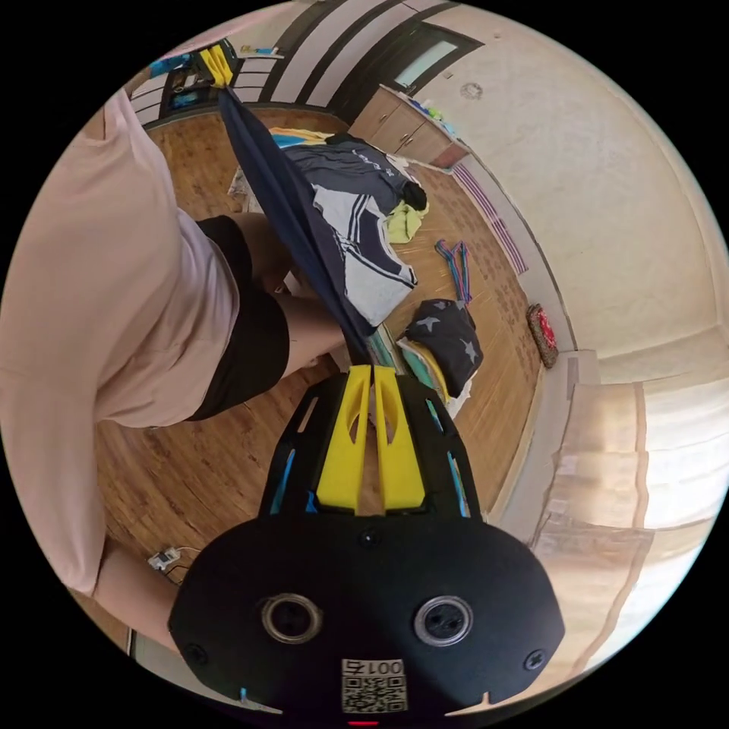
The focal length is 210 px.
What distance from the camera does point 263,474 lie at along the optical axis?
34.09 inches

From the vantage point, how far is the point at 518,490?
0.986 meters

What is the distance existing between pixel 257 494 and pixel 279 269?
962 mm

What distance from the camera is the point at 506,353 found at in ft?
3.950

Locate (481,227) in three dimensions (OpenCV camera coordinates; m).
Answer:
(1.051, -1.288, 1.508)

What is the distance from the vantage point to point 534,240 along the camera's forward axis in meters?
1.443

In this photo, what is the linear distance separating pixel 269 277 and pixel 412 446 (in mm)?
609

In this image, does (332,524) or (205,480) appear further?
(205,480)

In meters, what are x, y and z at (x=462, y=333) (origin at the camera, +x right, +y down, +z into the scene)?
(0.311, -0.117, 0.644)

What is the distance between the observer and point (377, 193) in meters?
0.704

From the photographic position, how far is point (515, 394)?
1.194 metres

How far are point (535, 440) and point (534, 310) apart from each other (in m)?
1.266

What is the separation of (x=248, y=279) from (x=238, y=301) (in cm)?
10.0

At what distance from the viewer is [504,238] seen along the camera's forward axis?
1614mm

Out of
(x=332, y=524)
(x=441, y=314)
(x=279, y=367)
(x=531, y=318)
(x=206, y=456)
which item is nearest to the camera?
(x=332, y=524)

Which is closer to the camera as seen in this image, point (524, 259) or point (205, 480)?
point (205, 480)

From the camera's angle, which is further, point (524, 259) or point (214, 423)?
point (524, 259)

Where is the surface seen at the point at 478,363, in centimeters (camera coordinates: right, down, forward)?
(36.8, -2.1, 64.4)

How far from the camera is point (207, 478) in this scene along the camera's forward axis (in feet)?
2.426

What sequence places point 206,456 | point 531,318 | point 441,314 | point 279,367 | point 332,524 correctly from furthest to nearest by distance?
1. point 531,318
2. point 206,456
3. point 441,314
4. point 279,367
5. point 332,524

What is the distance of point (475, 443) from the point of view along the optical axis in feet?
2.848

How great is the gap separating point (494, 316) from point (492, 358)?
1.100ft

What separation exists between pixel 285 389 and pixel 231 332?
70.3cm
